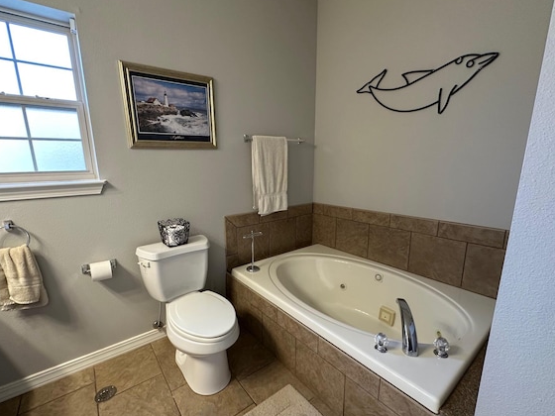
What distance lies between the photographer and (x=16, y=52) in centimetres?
127

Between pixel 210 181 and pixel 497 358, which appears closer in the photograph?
pixel 497 358

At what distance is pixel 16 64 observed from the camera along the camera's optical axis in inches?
50.3

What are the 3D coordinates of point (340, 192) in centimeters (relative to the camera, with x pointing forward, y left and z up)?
(230, -56, 13)

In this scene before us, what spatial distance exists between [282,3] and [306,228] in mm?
1884

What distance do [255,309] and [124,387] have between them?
88 centimetres

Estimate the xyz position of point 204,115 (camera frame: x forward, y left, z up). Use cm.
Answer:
(176, 51, 64)

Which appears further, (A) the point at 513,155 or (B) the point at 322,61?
(B) the point at 322,61

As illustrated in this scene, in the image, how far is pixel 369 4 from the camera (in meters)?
1.91

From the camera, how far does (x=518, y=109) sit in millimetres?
1384

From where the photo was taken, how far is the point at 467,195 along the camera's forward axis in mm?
1603

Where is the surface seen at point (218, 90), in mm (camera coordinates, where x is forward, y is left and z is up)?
(1799, 423, 828)

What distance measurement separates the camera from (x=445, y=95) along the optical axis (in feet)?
5.32

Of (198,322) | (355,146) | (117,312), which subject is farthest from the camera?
(355,146)

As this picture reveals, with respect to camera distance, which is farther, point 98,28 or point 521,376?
point 98,28

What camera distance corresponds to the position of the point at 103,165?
145 centimetres

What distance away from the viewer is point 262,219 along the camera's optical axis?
7.17 feet

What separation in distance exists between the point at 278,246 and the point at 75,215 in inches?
60.2

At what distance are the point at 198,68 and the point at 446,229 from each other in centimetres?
195

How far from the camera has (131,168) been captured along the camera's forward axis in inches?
60.7

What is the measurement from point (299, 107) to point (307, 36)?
23.1 inches

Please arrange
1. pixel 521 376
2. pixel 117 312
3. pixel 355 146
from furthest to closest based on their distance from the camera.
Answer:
pixel 355 146, pixel 117 312, pixel 521 376

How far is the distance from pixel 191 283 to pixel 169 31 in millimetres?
1613
